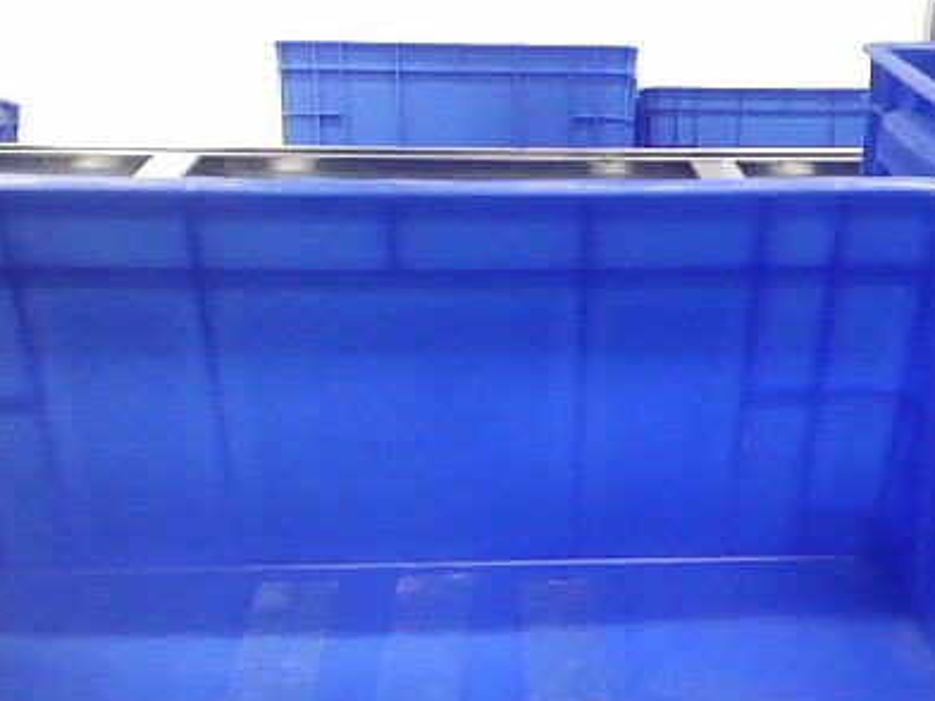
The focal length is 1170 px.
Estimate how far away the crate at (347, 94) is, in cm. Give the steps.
True size ≈ 43.0 cm
Opposite edges: (281, 92), (632, 98)
Size in pixels = √((632 - 281)² + (98 - 92)²) = 351 px
Distance = focal length × true size / size in pixels = 1170 × 43.0 / 351 = 143.3 cm
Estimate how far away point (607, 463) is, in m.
0.473
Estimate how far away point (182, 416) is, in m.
0.449
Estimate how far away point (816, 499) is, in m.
0.487
